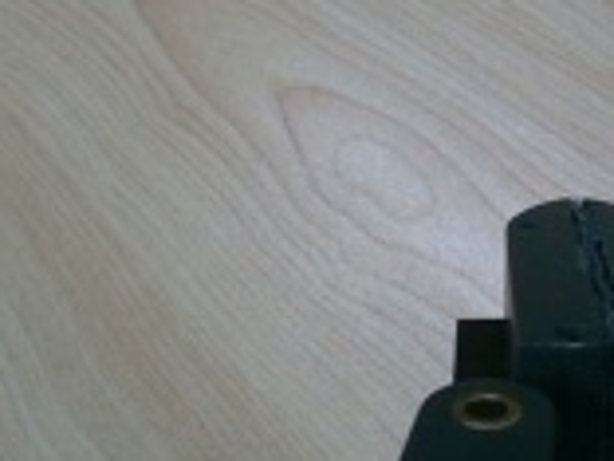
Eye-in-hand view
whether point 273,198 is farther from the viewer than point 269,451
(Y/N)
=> Y.
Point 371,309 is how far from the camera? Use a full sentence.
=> The image puts point 371,309 at a depth of 6 inches.
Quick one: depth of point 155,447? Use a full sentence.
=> Point 155,447 appears at a camera distance of 6 inches.
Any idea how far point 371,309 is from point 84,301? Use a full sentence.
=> The straight-line distance between point 371,309 and point 84,301 is 2 inches.
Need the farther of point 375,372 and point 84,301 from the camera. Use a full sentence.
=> In terms of distance to the camera, between point 375,372 and point 84,301 the larger belongs to point 84,301.
